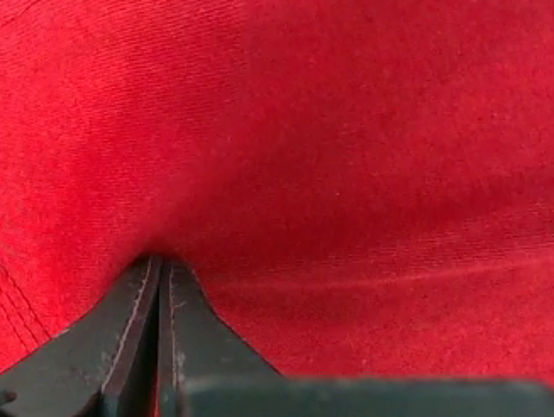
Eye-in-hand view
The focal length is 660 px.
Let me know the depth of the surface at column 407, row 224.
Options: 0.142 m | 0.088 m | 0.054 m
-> 0.142 m
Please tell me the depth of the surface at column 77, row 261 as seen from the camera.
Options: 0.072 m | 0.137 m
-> 0.137 m
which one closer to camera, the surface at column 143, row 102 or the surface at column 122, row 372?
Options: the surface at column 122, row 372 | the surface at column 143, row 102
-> the surface at column 122, row 372
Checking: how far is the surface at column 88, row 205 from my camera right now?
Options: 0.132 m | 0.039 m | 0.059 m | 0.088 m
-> 0.132 m
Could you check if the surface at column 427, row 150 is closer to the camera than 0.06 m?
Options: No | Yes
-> No
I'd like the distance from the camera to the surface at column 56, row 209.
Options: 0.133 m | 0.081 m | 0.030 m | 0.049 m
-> 0.133 m
